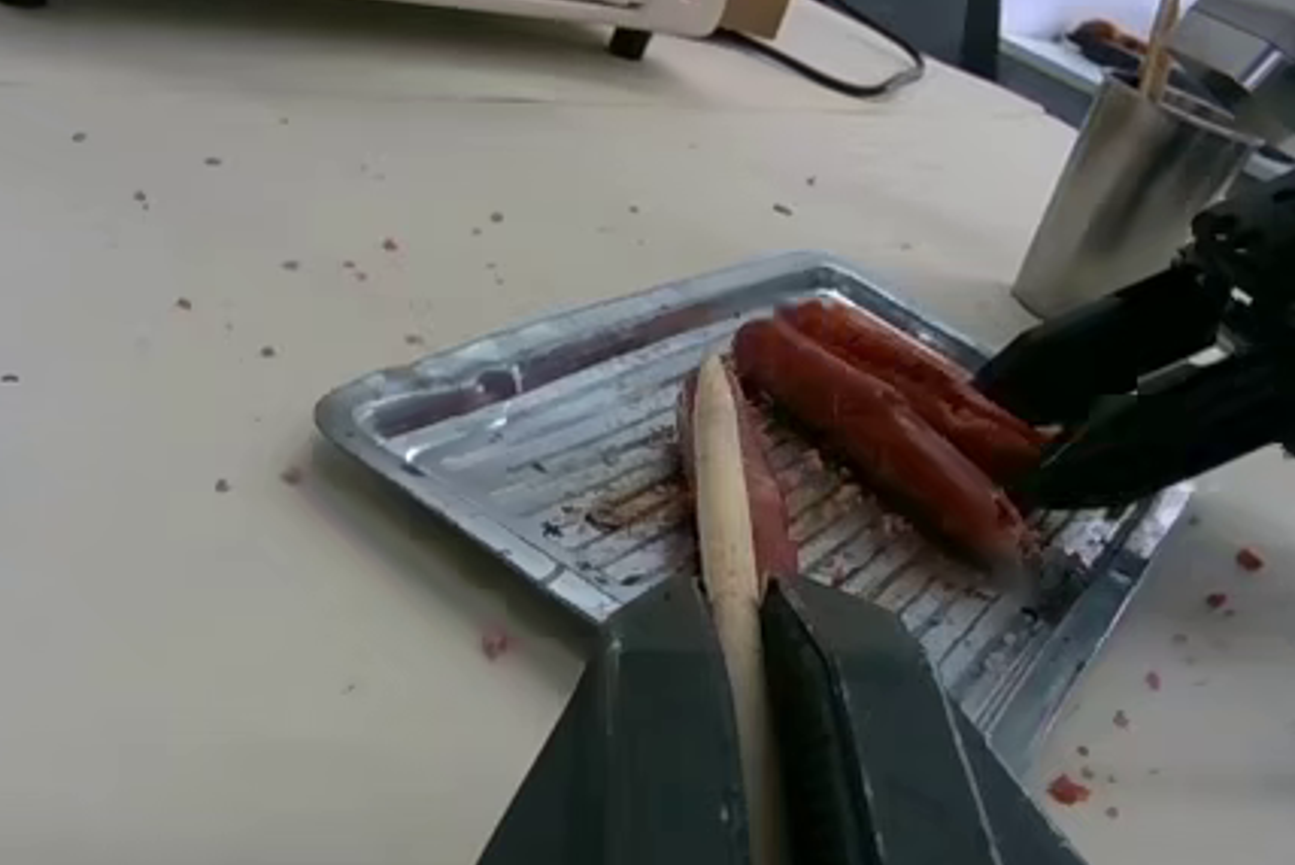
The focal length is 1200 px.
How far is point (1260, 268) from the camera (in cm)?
27.9
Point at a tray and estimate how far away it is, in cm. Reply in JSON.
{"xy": [526, 435], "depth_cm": 24.9}
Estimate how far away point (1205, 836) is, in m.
0.22
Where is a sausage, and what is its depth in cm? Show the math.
Position in the image: (856, 411)
Opposite edges: (751, 326), (1023, 554)
Size in the image = √((1023 − 751)² + (554 − 326)²) = 355 px
Actual size ≈ 8.4 cm
Depth = focal length × actual size / size in the image = 1200 × 8.4 / 355 = 28.4 cm
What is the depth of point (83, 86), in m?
0.34
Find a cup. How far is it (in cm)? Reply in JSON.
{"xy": [1153, 162], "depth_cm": 42.3}
